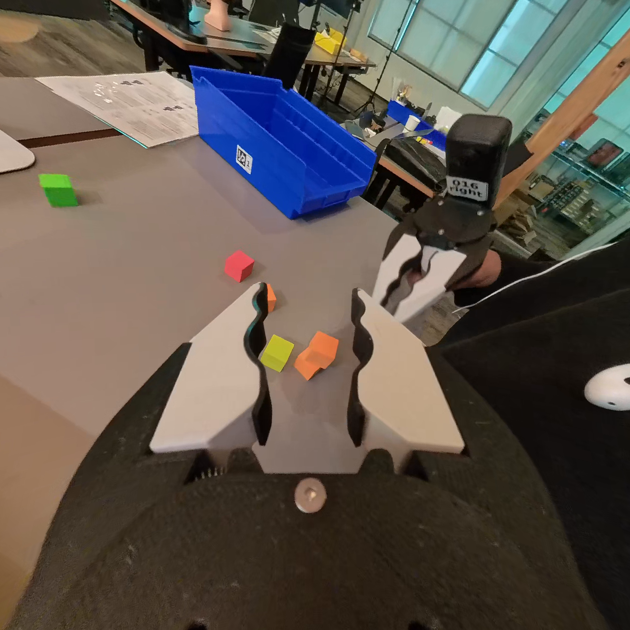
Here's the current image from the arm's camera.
the spot at pixel (24, 244) camera distance: 11 inches
the spot at pixel (526, 248) camera distance: 150 inches
the spot at pixel (128, 140) camera distance: 17 inches
the spot at pixel (615, 19) camera distance: 149 inches
the spot at pixel (224, 24) camera distance: 81 inches
the spot at pixel (395, 246) camera distance: 11 inches
